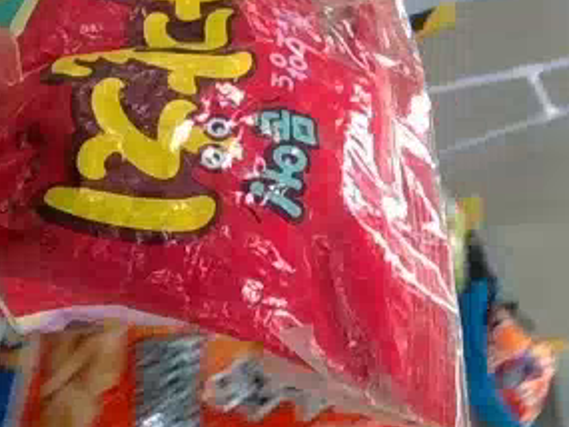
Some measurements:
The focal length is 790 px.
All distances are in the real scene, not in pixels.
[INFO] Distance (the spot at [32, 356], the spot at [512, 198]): 1.52 m
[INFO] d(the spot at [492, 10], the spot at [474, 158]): 0.45 m
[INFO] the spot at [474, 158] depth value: 1.85 m
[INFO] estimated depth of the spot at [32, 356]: 0.39 m
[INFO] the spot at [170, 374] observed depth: 0.38 m
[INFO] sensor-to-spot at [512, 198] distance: 1.77 m
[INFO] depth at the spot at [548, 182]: 1.74 m
